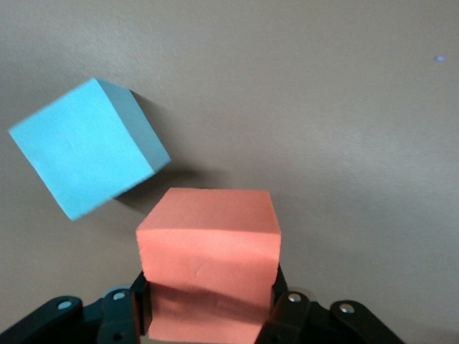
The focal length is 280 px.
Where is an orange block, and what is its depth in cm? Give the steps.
Pixel: (209, 243)
Edge pixels: (142, 264), (277, 267)
Size in the image = sqrt((277 - 142)^2 + (267 - 264)^2) = 135 px
Physical size ≈ 5.9 cm
Distance from the camera = focal length * physical size / size in the image = 280 * 5.9 / 135 = 12.2 cm
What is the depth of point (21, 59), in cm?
19.9
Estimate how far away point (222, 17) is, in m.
0.199
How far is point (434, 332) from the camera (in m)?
0.256
